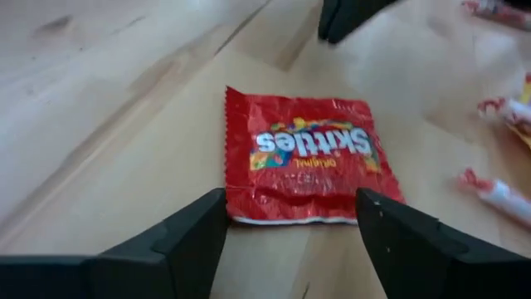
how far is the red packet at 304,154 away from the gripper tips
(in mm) 22 mm
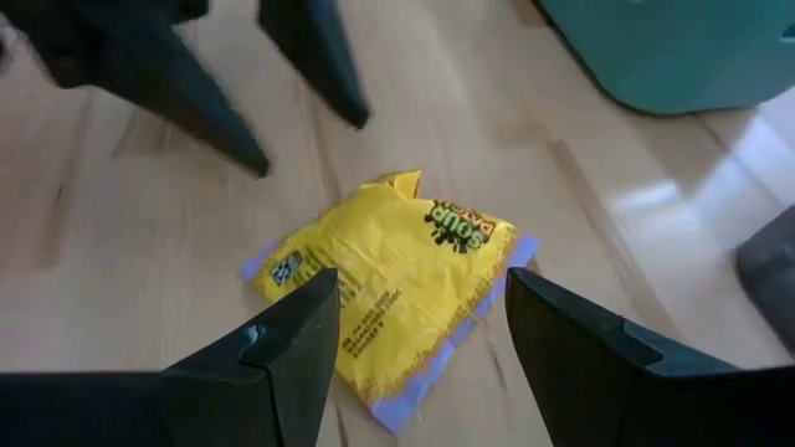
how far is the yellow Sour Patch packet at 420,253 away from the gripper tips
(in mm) 26 mm
